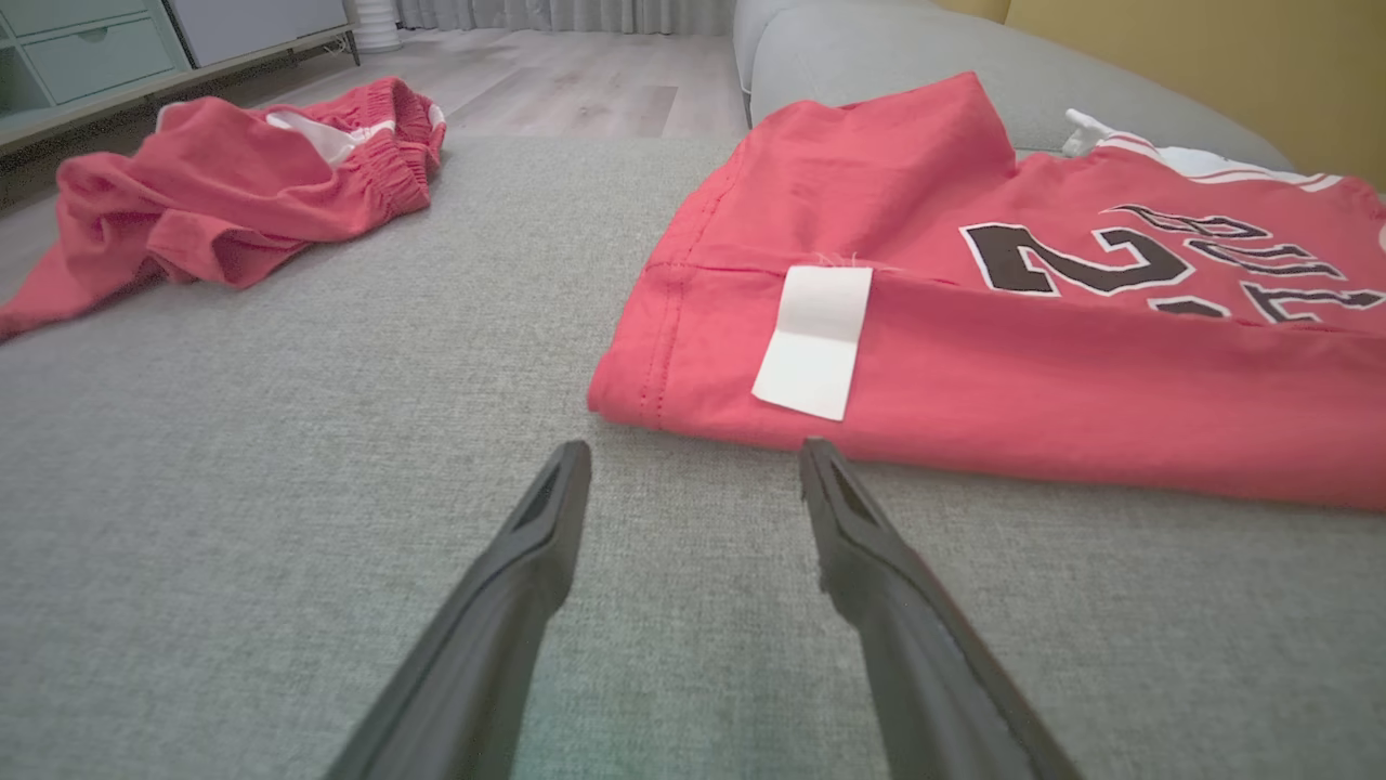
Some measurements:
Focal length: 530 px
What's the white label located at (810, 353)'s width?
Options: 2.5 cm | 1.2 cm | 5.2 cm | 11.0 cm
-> 2.5 cm
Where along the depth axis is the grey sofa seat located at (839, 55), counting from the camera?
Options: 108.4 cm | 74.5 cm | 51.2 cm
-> 74.5 cm
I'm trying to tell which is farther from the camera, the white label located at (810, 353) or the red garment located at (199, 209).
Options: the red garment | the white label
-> the red garment
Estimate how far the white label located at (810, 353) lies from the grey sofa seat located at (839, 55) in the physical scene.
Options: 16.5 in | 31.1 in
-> 31.1 in
